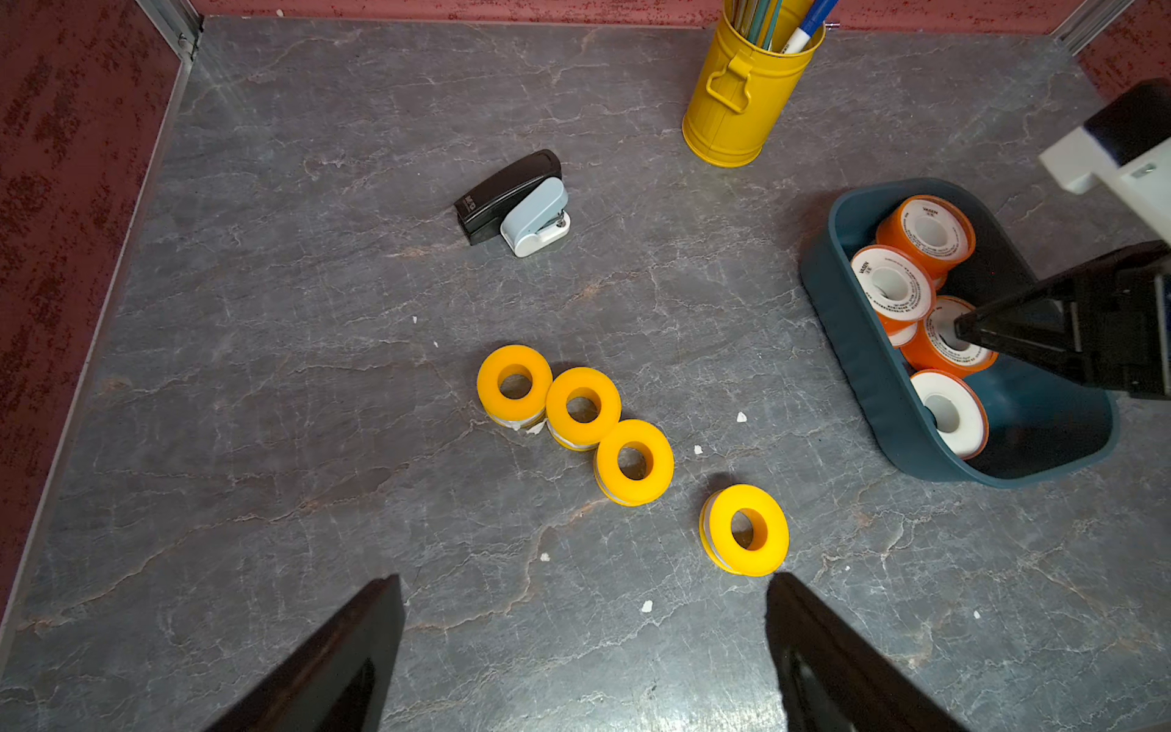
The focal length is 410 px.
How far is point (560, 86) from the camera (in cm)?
46.5
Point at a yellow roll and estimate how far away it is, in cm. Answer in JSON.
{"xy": [758, 560], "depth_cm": 28.7}
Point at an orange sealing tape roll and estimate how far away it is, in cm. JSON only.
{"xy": [929, 230], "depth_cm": 37.9}
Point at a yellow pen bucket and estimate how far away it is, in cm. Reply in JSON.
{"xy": [750, 77], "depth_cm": 35.7}
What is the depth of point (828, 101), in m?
0.496
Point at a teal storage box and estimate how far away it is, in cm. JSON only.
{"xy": [1051, 418], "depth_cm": 34.0}
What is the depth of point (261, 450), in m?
0.306
